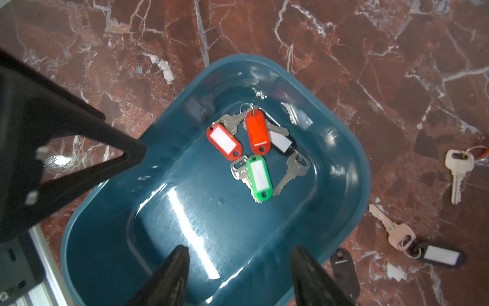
**For the green-tagged key at (255,164) to end up at the black tag at (438,254), does it shift right or left?**
right

**If the silver key at (296,169) were picked up and set down at the white tag at (221,138), which way would it have moved across the image: left or right?**
left

**Is the 0.4 inches finger gap too small to fit the green-tagged key at (255,164)? True or false?**
true

**vertically in the picture, does the black tag at (438,254) go down or up to reach the green-tagged key at (255,164)?**
up

